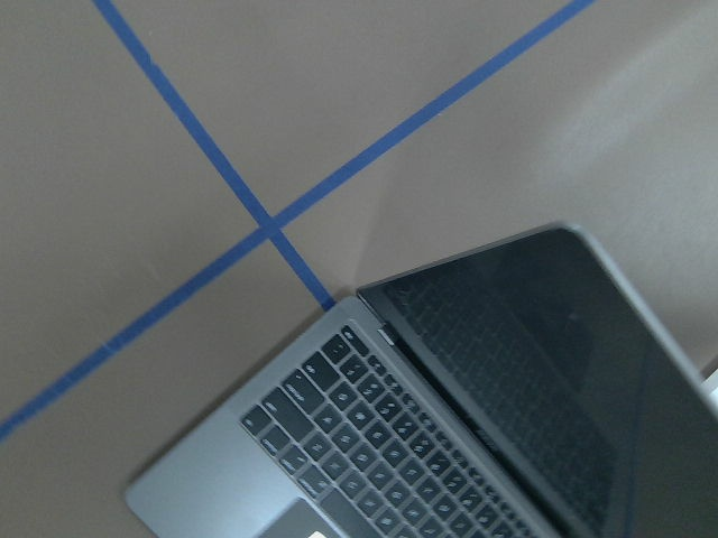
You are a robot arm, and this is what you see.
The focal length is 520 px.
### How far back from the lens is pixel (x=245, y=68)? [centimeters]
35.5

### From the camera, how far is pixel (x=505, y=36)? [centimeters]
37.7

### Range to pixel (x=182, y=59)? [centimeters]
34.9

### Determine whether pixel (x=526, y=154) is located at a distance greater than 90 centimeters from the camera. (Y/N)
N

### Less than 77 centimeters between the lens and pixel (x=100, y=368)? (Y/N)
Y

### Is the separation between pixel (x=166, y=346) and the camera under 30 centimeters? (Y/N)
N

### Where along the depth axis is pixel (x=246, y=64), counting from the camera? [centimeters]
35.5

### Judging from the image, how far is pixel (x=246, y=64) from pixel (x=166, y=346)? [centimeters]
20.0

